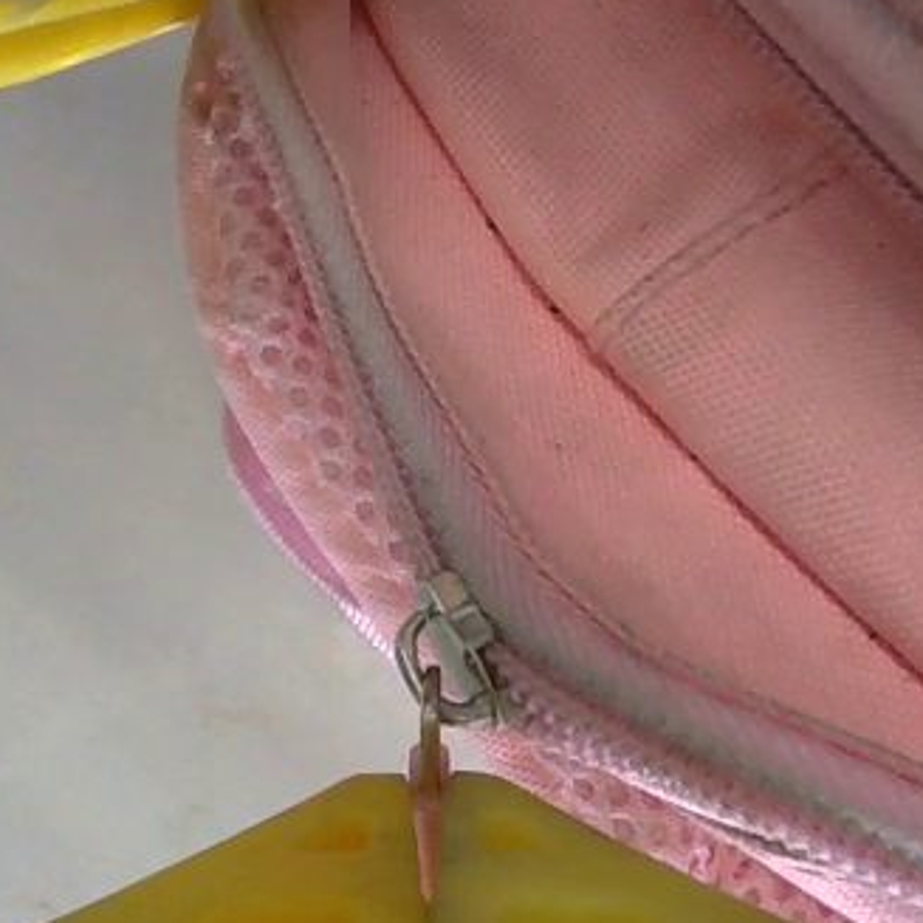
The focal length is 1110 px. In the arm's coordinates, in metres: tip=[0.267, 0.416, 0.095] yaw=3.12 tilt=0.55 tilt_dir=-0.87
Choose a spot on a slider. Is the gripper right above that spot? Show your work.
Slider: at (444, 656)
Spot straight below the gripper: (496, 769)
Error right in the image ≈ -0.004 m
Error up in the image ≈ 0.012 m
Image right, in the arm's axes = (cos(yaw), sin(yaw)) = (cos(3.12), sin(3.12)) = (-1.000, 0.022)
Image up, in the arm's axes = (-sin(yaw), cos(yaw)) = (-0.022, -1.000)
Move = error right × image right + error up × image up = -0.004 × (-1.000, 0.022) + 0.012 × (-0.022, -1.000) = (0.004, -0.012) m
Target = tip + move = (0.267, 0.416) + (0.004, -0.012) = (0.271, 0.404) m
Distance to move = √(0.004² + (-0.012)²) = 0.013 m
Lined up (within 0.02 m)? 0.013 < 0.02, so yes
